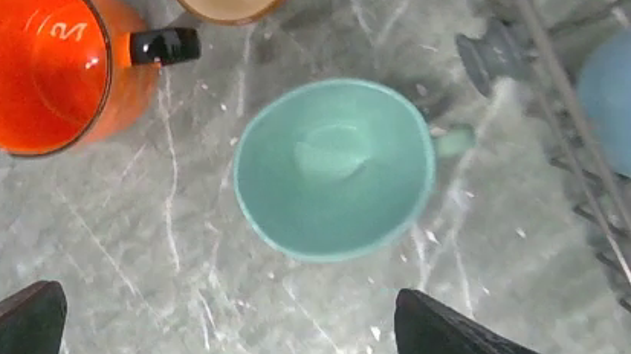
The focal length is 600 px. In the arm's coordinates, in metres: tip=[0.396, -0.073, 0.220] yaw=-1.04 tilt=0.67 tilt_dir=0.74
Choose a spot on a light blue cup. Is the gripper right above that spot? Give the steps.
Light blue cup: at (333, 162)
Spot straight below the gripper: (296, 180)
Offset right in the image ~ 0.020 m
Offset up in the image ~ 0.009 m
Image right, in the arm's axes = (cos(yaw), sin(yaw)) = (cos(-1.04), sin(-1.04)) = (0.506, -0.862)
Image up, in the arm's axes = (-sin(yaw), cos(yaw)) = (0.862, 0.506)
Move = offset right * image right + offset up * image up = 0.020 * (0.506, -0.862) + 0.009 * (0.862, 0.506) = (0.018, -0.013) m
Target = tip + move = (0.396, -0.073) + (0.018, -0.013) = (0.414, -0.086) m
Length of the move = sqrt(0.018**2 + (-0.013)**2) = 0.022 m
Lined up (within 0.02 m)? 0.022 >= 0.02, so no
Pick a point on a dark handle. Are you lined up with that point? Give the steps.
Dark handle: at (167, 46)
Spot straight below the gripper: (296, 180)
Offset right in the image ~ -0.056 m
Offset up in the image ~ 0.069 m
Image right, in the arm's axes = (cos(yaw), sin(yaw)) = (cos(-1.04), sin(-1.04)) = (0.506, -0.862)
Image up, in the arm's axes = (-sin(yaw), cos(yaw)) = (0.862, 0.506)
Move = offset right * image right + offset up * image up = -0.056 * (0.506, -0.862) + 0.069 * (0.862, 0.506) = (0.031, 0.083) m
Target = tip + move = (0.396, -0.073) + (0.031, 0.083) = (0.427, 0.010) m
Length of the move = sqrt(0.031**2 + 0.083**2) = 0.089 m
Lined up (within 0.02 m)? 0.089 >= 0.02, so no
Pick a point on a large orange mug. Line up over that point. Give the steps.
Large orange mug: at (48, 63)
Spot straight below the gripper: (296, 180)
Offset right in the image ~ -0.148 m
Offset up in the image ~ 0.066 m
Image right, in the arm's axes = (cos(yaw), sin(yaw)) = (cos(-1.04), sin(-1.04)) = (0.506, -0.862)
Image up, in the arm's axes = (-sin(yaw), cos(yaw)) = (0.862, 0.506)
Move = offset right * image right + offset up * image up = -0.148 * (0.506, -0.862) + 0.066 * (0.862, 0.506) = (-0.018, 0.161) m
Target = tip + move = (0.396, -0.073) + (-0.018, 0.161) = (0.378, 0.088) m
Length of the move = sqrt((-0.018)**2 + 0.161**2) = 0.162 m
Already lined up (within 0.02 m)? 0.162 >= 0.02, so no
